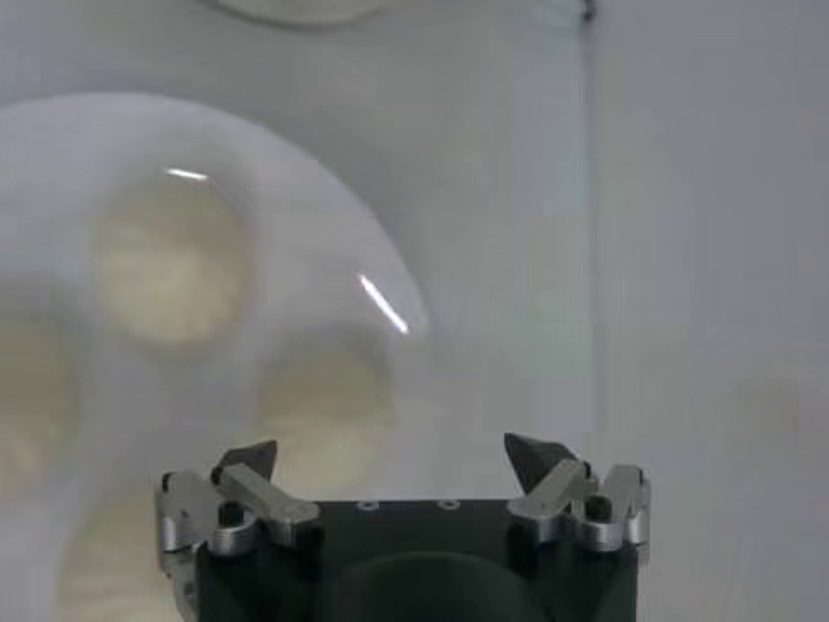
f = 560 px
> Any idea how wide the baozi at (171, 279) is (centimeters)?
Somewhere near 8.4 cm.
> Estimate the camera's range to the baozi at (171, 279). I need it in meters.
It's about 0.292 m away.
